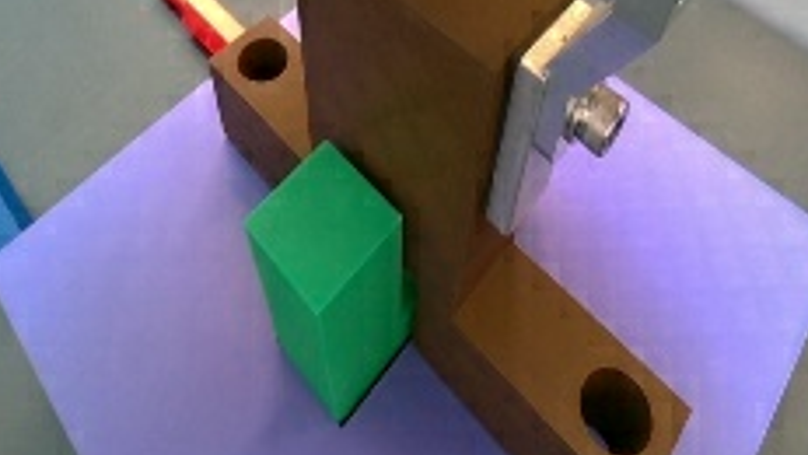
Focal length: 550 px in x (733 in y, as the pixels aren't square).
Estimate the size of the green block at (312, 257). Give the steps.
Physical size ≈ 6.2 cm
Edge pixels: (261, 204), (398, 349)
Size in pixels = √((398 − 261)² + (349 − 204)²) = 199 px
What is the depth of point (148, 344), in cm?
18.7
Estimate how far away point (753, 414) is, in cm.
17.3
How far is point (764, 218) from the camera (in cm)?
20.6
